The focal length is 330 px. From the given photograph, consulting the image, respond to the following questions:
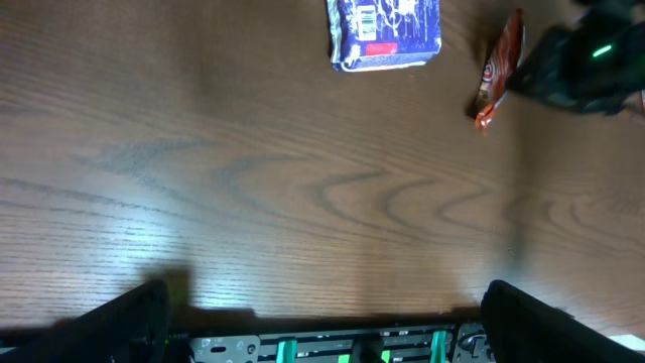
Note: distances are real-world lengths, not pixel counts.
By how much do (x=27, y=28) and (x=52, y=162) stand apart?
0.370 ft

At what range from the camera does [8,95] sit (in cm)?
27.3

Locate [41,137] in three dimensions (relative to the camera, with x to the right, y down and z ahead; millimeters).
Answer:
(-249, -39, 285)

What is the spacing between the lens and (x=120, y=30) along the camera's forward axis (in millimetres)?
297

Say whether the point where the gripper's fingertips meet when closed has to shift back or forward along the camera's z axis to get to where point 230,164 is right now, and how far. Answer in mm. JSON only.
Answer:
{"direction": "forward", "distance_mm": 257}

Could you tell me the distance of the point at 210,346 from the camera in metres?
0.339

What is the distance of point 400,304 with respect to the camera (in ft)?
1.547

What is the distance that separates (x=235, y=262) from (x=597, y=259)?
0.718 m

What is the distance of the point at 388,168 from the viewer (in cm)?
43.1

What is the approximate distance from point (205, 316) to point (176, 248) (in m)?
0.085

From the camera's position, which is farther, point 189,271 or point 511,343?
point 189,271

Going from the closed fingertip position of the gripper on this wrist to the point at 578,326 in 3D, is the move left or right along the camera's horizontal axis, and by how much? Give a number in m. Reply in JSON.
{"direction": "right", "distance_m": 0.053}

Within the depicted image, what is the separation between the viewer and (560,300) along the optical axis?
0.627 m

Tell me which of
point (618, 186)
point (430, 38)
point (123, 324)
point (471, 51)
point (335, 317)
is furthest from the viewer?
point (618, 186)

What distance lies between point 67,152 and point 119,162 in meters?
0.042

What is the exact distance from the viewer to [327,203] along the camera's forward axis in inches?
15.88

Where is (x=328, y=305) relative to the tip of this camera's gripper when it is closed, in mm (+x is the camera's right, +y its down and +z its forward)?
(5, 125, 328)

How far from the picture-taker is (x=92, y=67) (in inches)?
11.50

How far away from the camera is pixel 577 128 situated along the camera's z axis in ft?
1.897

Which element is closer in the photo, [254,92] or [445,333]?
[254,92]

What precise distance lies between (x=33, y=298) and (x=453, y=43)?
55.3cm

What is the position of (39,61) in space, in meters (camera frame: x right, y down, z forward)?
(-0.244, -0.104, 0.277)

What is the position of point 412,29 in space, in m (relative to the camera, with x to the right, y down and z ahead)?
(0.096, -0.166, 0.355)

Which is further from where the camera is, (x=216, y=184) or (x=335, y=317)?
(x=335, y=317)

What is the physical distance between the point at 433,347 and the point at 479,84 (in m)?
0.390

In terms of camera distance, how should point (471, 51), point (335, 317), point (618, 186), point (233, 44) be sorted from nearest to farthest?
point (233, 44) < point (335, 317) < point (471, 51) < point (618, 186)

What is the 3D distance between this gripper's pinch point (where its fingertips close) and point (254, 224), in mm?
287
